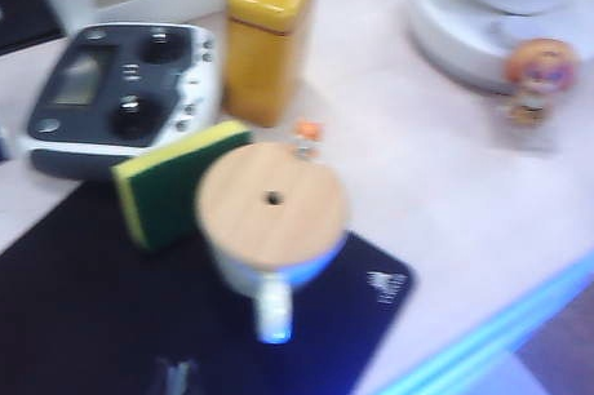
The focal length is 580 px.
From the camera's perspective, should a hand pushing the grey controller sideways away from the gripper start on its right or left side?
Options: left | right
right
Which vertical edge of the frame is not the closest one to the grey controller, left or right?
Options: right | left
right
